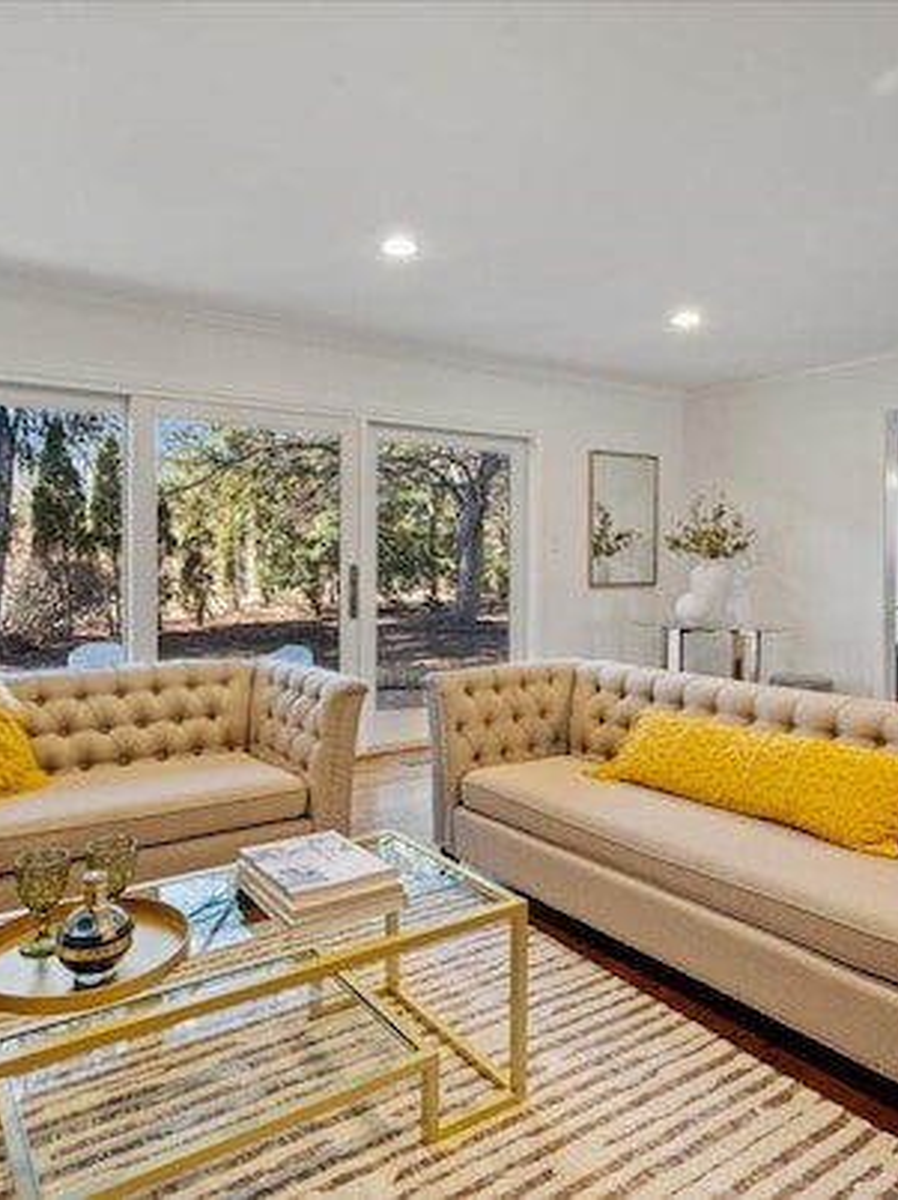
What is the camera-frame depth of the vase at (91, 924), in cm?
165.5
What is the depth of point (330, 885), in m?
1.931
